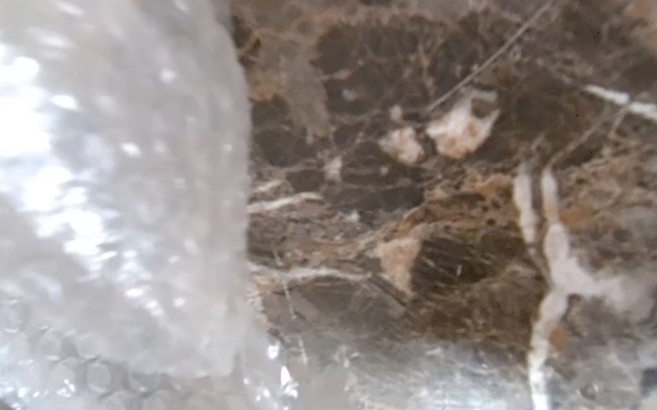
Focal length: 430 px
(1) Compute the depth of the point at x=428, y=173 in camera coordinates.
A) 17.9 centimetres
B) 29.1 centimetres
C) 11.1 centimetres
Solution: C
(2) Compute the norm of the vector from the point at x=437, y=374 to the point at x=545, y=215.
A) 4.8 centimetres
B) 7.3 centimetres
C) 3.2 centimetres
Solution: A
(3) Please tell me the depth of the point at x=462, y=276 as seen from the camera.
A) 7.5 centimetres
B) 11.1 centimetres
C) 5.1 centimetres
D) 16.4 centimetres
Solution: B
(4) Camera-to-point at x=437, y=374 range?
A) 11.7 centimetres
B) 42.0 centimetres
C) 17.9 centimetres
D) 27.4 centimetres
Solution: A
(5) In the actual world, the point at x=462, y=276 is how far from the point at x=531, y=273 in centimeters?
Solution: 1.6 centimetres.
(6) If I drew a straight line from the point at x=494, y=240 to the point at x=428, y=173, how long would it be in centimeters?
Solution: 2.2 centimetres.
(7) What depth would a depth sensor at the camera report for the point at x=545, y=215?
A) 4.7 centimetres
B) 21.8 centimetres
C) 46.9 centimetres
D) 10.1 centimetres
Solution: D
